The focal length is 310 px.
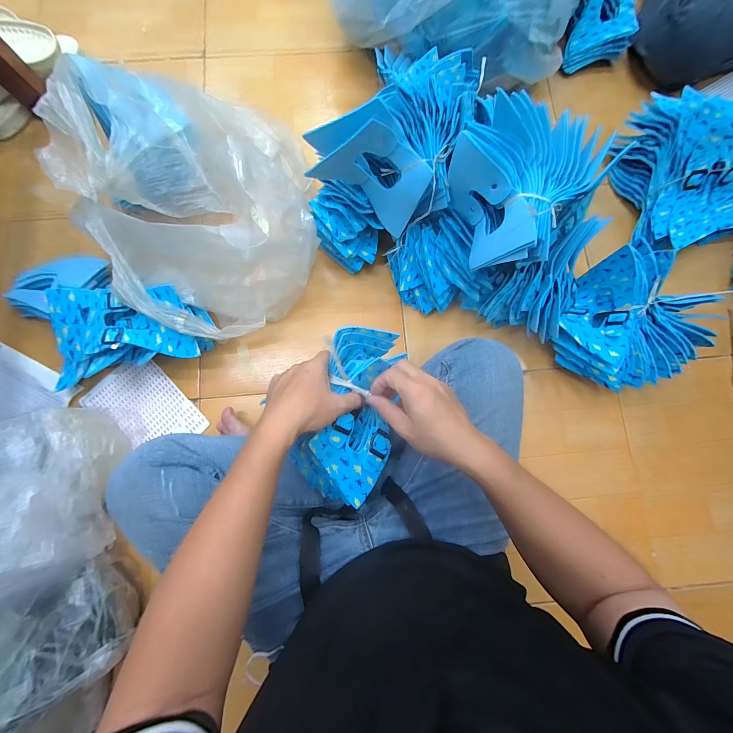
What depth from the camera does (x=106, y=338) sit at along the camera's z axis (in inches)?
19.36

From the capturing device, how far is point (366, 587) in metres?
0.335

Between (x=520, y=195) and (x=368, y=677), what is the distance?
53.8 cm

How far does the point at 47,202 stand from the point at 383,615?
96.0 centimetres

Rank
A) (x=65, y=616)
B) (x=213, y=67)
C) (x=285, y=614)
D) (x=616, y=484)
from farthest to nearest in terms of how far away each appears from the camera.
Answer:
(x=213, y=67) → (x=616, y=484) → (x=65, y=616) → (x=285, y=614)

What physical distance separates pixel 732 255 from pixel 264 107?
1.088 meters

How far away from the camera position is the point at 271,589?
1.203 ft

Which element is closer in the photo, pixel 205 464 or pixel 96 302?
pixel 205 464

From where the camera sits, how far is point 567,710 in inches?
6.49

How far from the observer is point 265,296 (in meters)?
0.549

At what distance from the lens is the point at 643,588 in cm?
27.2

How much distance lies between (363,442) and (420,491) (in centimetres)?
11.1

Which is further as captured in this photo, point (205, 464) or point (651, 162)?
point (651, 162)

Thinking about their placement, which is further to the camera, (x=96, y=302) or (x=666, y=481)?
(x=666, y=481)

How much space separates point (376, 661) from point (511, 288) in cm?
53.7

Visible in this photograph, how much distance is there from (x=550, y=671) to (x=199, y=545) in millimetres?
259

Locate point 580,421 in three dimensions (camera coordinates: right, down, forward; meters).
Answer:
(0.406, 0.104, 0.588)

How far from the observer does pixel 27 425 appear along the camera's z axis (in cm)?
47.8

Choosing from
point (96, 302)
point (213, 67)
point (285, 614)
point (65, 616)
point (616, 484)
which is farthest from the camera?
point (213, 67)

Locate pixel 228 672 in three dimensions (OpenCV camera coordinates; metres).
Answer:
(-0.109, 0.242, 0.245)

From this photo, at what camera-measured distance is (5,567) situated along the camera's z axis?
1.244 feet

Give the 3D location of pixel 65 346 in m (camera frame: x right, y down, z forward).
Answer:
(-0.512, -0.034, 0.527)

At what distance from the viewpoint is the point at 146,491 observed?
1.117 feet
